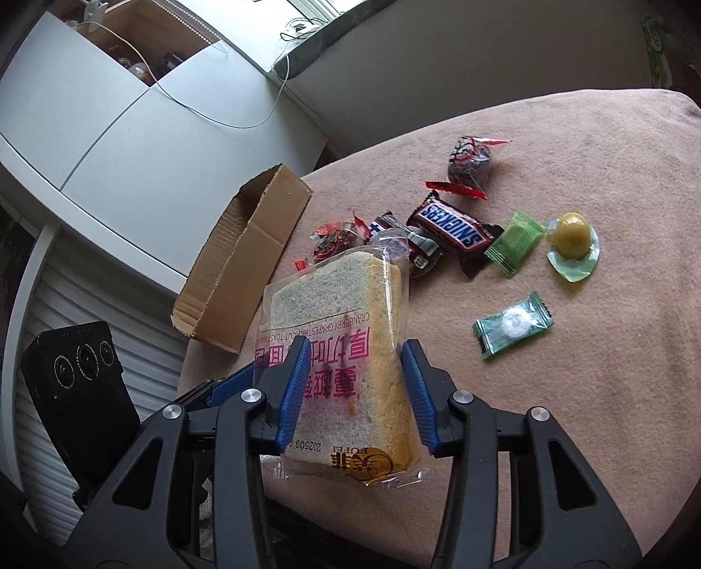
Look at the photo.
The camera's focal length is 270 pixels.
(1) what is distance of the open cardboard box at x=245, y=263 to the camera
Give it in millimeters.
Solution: Maybe 299 mm.
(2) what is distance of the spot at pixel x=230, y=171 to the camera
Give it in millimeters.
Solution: Maybe 559 mm.
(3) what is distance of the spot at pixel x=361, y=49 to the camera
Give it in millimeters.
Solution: Maybe 515 mm.
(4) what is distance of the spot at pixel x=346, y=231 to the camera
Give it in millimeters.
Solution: Maybe 243 mm.
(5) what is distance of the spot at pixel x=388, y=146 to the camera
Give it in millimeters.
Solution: Maybe 319 mm.
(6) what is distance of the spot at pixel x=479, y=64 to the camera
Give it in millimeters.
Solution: Maybe 461 mm.
